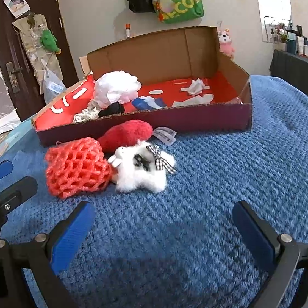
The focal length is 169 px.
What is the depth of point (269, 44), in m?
0.91
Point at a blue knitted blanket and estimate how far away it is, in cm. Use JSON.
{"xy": [244, 183], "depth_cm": 13.7}
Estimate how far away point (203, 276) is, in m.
0.09
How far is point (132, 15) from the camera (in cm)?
100.4
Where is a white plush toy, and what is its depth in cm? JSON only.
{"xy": [143, 173], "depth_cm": 15.4}
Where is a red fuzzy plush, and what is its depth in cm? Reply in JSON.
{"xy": [125, 134], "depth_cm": 17.7}
